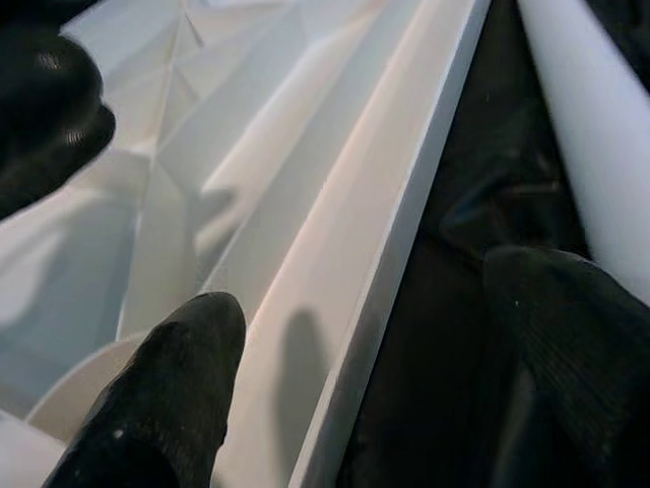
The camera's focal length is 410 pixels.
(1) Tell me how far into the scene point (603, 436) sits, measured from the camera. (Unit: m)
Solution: roughly 0.060m
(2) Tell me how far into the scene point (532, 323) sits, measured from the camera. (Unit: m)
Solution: roughly 0.079m
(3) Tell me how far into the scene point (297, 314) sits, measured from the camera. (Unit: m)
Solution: roughly 0.159m
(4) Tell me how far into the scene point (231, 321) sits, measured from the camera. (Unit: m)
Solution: roughly 0.096m
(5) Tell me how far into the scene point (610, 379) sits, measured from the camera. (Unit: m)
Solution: roughly 0.063m
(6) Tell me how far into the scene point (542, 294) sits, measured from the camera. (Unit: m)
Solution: roughly 0.080m
